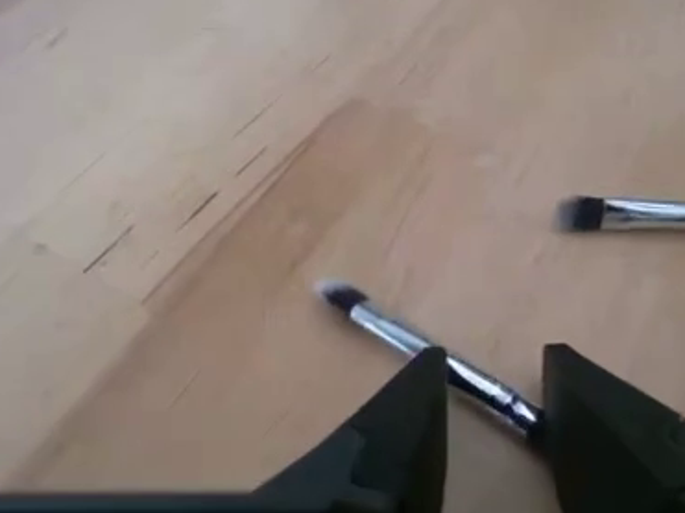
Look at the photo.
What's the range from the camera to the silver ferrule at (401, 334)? Roughly 9.7 cm.
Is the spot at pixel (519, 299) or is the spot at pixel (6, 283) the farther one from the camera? The spot at pixel (6, 283).
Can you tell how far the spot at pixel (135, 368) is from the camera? Roughly 10.6 cm.
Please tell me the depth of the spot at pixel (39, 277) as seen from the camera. Roughly 12.0 cm.
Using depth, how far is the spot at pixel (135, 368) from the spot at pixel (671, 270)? Roughly 9.2 cm.
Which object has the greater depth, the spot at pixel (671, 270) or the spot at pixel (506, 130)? The spot at pixel (506, 130).
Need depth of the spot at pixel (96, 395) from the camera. Roughly 10.4 cm.
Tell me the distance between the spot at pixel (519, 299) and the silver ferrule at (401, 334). Roughly 2.1 cm.
